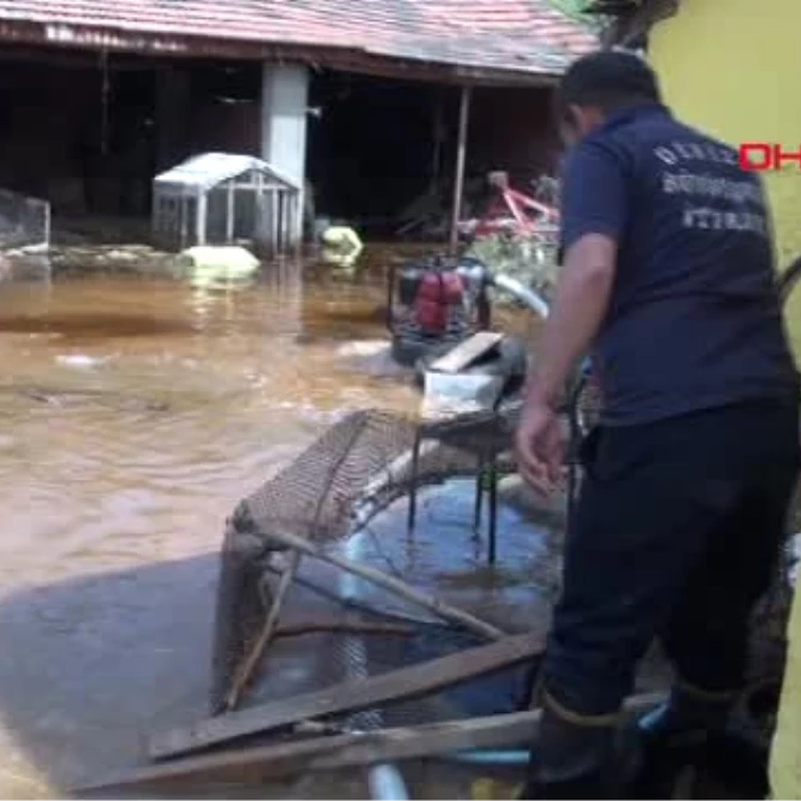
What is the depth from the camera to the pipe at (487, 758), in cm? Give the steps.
Opposite edges: (445, 757), (529, 757)
True size across the view ≈ 21.5 cm
Size in pixels = 529 − 445 = 84 px
Focal length ≈ 1340 px
Depth = focal length × true size ÷ size in pixels = 1340 × 21.5 ÷ 84 = 343.0 cm
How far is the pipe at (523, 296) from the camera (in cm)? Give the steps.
Opposite edges: (493, 274), (549, 312)
True size across the view ≈ 29.8 cm
Size in pixels = √((549 − 493)² + (312 − 274)²) = 68 px
Depth = focal length × true size ÷ size in pixels = 1340 × 29.8 ÷ 68 = 587.2 cm
